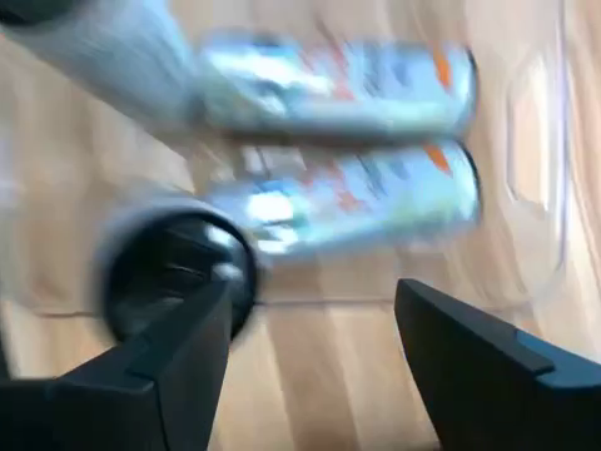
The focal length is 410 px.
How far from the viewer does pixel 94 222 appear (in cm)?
28.7

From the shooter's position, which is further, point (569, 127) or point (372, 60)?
point (569, 127)

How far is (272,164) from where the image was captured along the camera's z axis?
0.292 metres

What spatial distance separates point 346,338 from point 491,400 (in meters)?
0.231

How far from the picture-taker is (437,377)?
85 mm

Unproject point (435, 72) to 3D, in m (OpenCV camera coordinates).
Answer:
(0.079, -0.090, 0.243)

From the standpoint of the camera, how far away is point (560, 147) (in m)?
0.299

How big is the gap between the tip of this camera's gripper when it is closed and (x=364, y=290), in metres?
0.191

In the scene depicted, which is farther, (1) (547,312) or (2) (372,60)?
(1) (547,312)

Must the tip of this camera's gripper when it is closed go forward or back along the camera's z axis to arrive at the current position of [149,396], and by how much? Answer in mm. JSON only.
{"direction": "back", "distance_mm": 55}

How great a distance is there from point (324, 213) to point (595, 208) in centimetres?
20.4

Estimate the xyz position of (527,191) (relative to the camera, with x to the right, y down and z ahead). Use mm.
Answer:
(162, -25, 298)

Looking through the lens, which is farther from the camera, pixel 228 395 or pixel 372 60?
pixel 228 395

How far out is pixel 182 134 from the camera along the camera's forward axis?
0.290 meters

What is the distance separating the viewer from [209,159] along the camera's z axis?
0.291 meters

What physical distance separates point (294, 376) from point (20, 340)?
202 mm

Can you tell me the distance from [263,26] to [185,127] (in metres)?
0.092

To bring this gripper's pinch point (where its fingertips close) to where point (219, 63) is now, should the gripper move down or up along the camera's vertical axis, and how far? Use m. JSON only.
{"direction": "up", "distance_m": 0.112}

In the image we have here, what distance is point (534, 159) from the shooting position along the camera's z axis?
29.8 centimetres

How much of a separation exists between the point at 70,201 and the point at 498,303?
0.317 meters

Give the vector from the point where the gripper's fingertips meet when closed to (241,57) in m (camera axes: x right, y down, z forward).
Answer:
(-0.040, -0.116, 0.125)

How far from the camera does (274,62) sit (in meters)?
0.235

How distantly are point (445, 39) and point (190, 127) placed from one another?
7.63 inches

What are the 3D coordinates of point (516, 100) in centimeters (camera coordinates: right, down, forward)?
(15.5, -9.0, 29.8)

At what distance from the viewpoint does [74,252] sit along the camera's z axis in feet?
0.941
